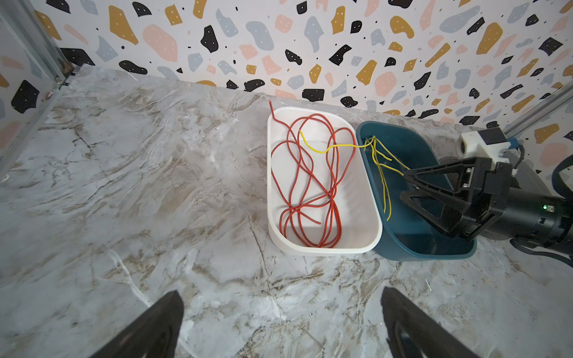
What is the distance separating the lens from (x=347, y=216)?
345 mm

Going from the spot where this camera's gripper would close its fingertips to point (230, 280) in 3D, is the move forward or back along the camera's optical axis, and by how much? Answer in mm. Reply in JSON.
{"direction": "forward", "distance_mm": 174}

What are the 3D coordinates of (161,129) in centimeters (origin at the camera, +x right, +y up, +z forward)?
(-21.7, 9.8, 35.9)

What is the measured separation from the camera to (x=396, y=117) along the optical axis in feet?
1.76

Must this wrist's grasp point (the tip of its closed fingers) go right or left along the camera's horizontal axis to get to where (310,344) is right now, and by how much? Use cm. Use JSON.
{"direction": "right", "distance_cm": 3.6}

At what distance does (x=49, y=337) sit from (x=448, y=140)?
80.7 centimetres

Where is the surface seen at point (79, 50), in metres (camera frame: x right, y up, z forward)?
(-0.388, 0.248, 0.386)

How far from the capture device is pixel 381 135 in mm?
419

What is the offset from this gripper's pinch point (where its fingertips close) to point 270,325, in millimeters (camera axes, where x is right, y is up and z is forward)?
(-14, -110, 159)

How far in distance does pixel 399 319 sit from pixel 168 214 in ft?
0.98

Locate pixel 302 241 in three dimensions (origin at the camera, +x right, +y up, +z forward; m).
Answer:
(0.030, -0.076, 0.308)

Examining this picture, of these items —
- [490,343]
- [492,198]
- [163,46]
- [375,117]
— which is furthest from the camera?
[375,117]

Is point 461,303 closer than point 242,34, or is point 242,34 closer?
point 461,303

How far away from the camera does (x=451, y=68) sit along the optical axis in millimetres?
475

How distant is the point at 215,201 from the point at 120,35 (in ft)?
1.14

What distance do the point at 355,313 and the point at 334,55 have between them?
0.46 meters

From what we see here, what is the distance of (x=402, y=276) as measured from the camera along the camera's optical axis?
32.1cm

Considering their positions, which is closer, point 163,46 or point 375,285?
point 375,285

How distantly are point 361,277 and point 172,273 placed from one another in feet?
0.88

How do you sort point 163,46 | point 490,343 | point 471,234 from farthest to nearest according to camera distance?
point 163,46, point 490,343, point 471,234

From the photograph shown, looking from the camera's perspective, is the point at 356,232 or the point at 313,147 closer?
the point at 356,232

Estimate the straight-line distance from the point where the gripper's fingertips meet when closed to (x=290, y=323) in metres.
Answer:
0.20

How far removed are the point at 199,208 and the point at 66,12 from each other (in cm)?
38.9

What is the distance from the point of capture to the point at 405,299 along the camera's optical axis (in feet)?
0.27

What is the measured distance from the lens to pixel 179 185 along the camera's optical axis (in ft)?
1.04

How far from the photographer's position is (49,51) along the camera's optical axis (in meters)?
0.36

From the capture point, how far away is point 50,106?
0.34m
